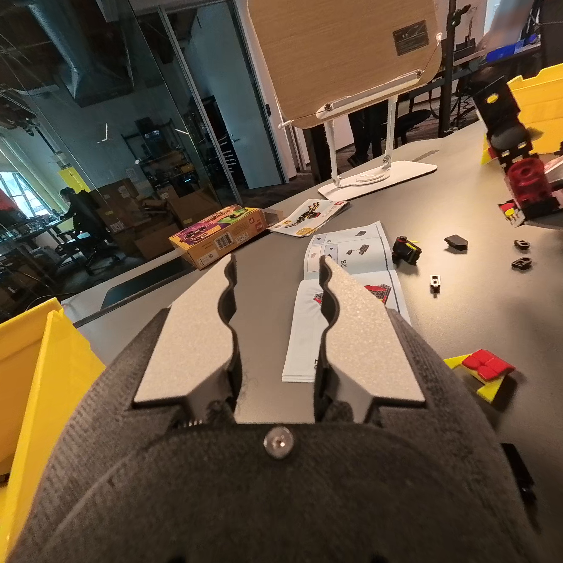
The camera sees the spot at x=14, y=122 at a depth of 392 centimetres.
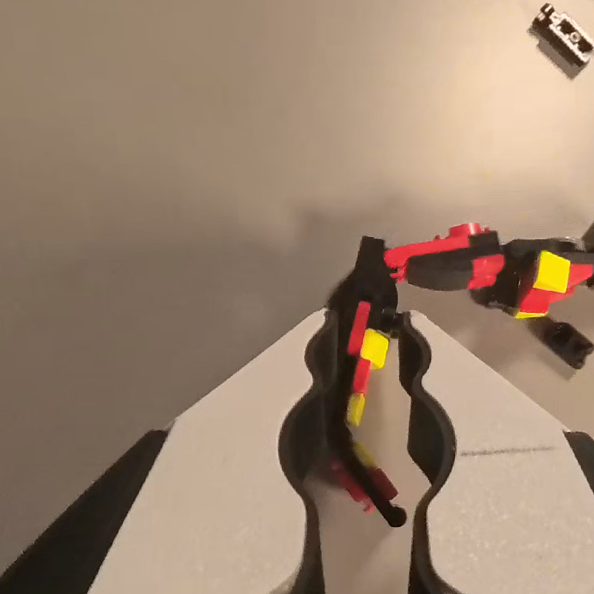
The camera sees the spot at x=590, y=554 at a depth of 7 centimetres.
